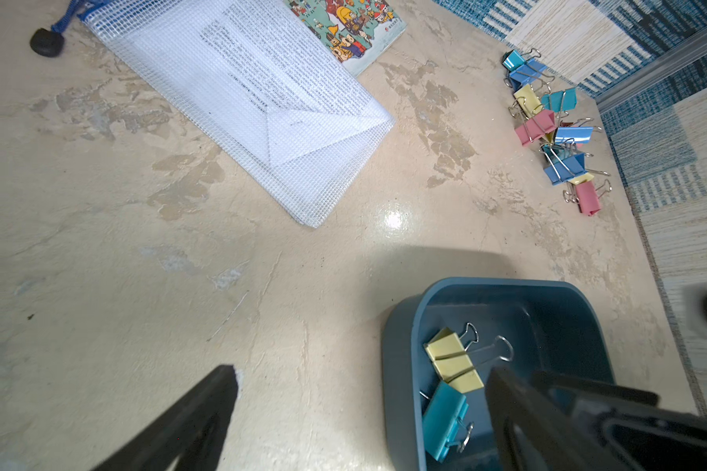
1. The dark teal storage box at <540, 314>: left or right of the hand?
right
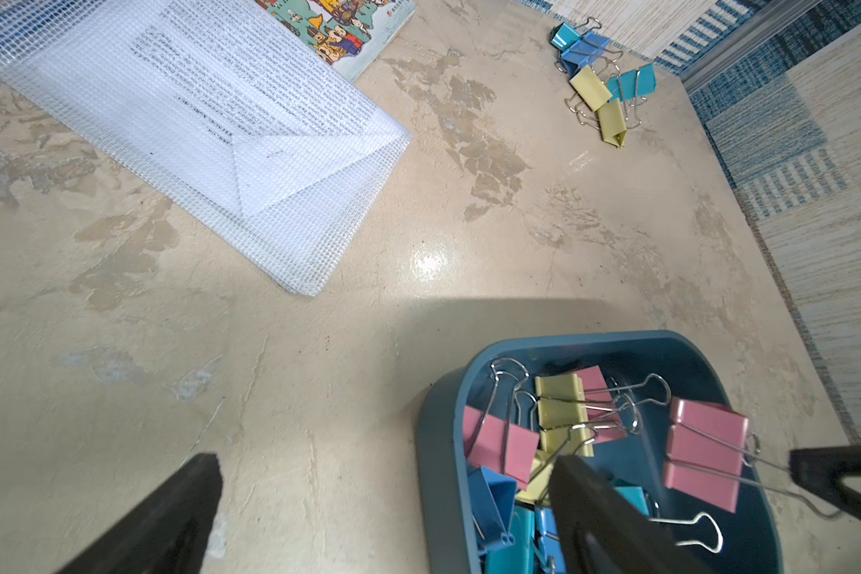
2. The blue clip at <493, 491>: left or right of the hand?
right
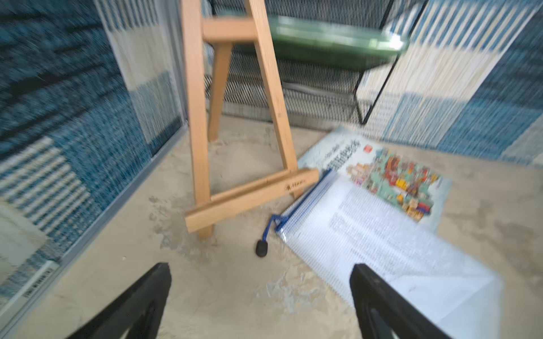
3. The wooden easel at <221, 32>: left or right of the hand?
left
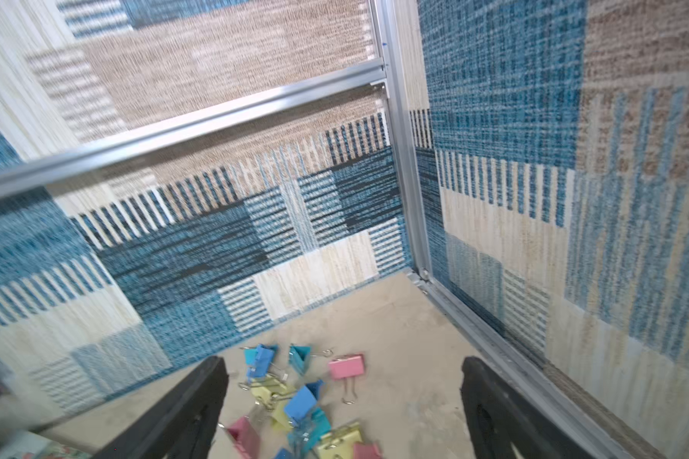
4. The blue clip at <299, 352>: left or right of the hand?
left
